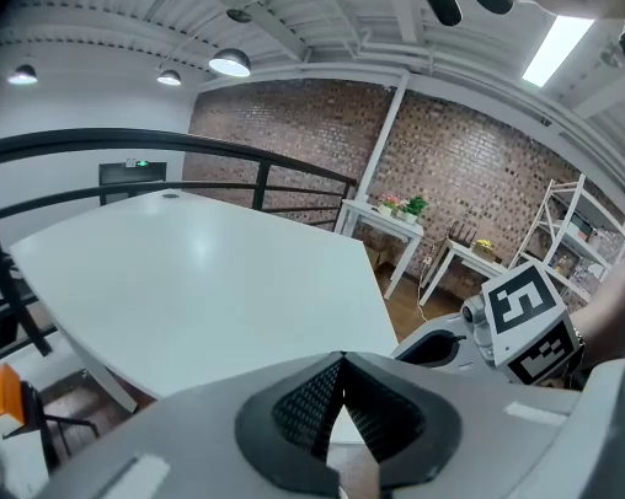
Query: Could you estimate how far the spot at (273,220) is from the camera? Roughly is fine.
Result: ~0.6m.
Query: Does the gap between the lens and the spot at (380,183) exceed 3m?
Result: Nope.
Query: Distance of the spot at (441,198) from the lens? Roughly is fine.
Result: ~1.9m.
